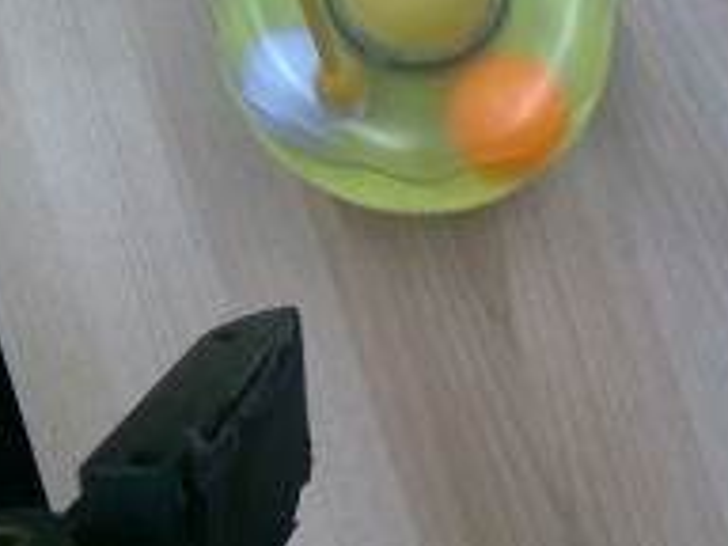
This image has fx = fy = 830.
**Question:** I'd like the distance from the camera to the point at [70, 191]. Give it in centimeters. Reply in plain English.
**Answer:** It's 22.7 centimeters away.

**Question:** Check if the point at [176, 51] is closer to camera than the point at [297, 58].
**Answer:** No.

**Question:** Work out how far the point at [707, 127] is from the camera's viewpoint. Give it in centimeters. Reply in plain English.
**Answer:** Estimated at 21.3 centimeters.

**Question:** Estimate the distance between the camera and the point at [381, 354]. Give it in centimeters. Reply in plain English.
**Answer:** It's 21.2 centimeters away.

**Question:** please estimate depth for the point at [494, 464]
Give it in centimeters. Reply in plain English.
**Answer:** Roughly 20.5 centimeters from the viewpoint.

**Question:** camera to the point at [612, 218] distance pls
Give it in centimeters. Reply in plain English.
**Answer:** Looks like 21.2 centimeters.

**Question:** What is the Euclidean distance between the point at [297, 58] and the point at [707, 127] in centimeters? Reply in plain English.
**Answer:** Around 11.3 centimeters.

